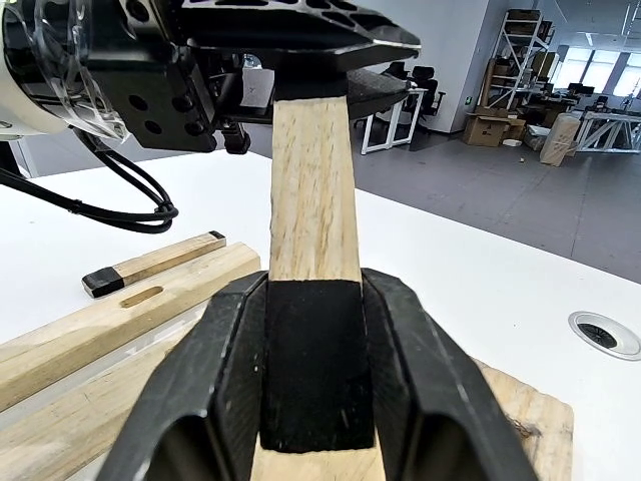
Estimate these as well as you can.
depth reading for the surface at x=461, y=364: 5.7 centimeters
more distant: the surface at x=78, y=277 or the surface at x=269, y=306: the surface at x=78, y=277
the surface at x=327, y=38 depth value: 11.5 centimeters
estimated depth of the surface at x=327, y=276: 8.9 centimeters
